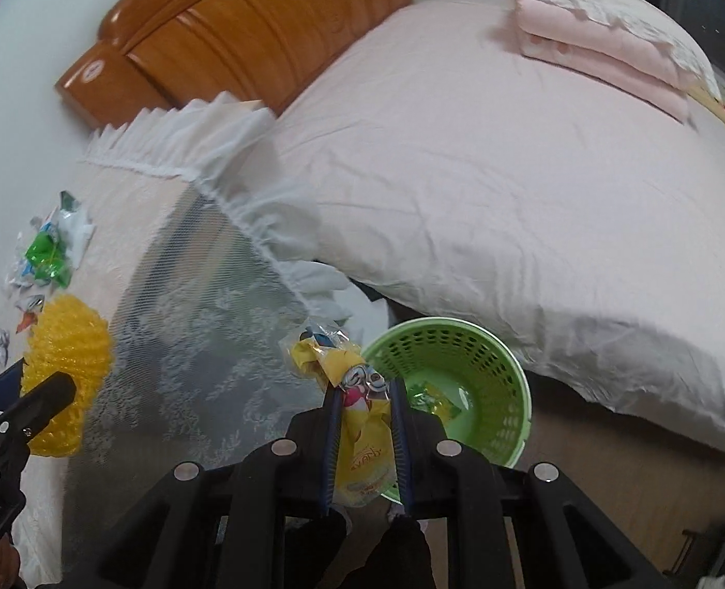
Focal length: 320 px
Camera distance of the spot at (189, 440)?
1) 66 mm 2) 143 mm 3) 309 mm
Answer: 3) 309 mm
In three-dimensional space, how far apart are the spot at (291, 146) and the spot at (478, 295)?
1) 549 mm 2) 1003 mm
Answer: 1) 549 mm
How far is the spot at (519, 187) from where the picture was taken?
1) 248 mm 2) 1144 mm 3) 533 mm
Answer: 3) 533 mm
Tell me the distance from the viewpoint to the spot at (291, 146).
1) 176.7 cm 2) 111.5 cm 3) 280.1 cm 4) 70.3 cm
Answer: 4) 70.3 cm
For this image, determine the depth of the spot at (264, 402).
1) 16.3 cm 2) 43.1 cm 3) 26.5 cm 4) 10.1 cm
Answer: 2) 43.1 cm
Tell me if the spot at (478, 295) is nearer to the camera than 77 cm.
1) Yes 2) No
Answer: 1) Yes
